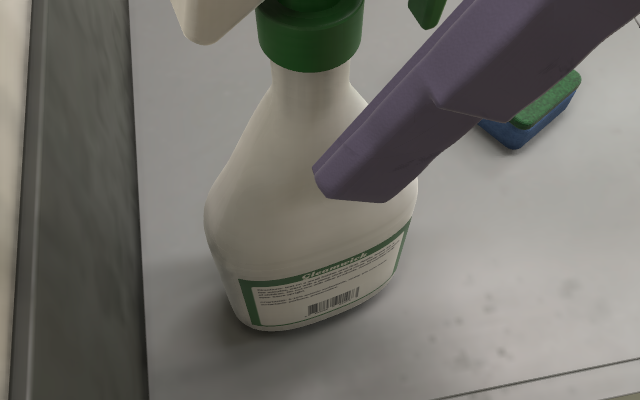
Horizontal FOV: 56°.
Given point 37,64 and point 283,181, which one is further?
point 37,64

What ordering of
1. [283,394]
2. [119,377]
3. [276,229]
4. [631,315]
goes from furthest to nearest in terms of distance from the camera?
[631,315]
[283,394]
[119,377]
[276,229]

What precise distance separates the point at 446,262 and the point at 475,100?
0.851 ft

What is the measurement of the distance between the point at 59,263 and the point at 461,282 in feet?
0.770

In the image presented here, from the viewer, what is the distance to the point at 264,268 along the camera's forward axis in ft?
0.882

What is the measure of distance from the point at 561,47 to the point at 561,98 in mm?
305

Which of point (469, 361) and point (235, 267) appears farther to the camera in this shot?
point (469, 361)

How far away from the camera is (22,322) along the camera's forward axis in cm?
20.4

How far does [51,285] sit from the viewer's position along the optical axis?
0.225 metres

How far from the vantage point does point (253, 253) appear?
0.259m

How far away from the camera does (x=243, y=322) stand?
0.349 m

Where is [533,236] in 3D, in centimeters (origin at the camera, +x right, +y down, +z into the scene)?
(13.8, 2.4, 38.7)

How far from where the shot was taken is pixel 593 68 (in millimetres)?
457

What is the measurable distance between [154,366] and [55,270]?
133 millimetres

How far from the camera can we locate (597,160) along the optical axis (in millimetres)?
416

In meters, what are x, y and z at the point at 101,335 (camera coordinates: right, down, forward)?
(-0.101, 0.063, 0.277)

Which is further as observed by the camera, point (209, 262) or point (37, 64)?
point (209, 262)

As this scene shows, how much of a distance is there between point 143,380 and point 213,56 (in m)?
0.246

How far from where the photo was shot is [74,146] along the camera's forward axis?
11.17 inches

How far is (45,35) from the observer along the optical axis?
0.270 meters

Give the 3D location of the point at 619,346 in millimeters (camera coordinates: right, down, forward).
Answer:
(176, 86, 352)

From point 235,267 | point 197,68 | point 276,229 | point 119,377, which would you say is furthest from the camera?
point 197,68

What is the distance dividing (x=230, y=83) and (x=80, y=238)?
21.1 cm
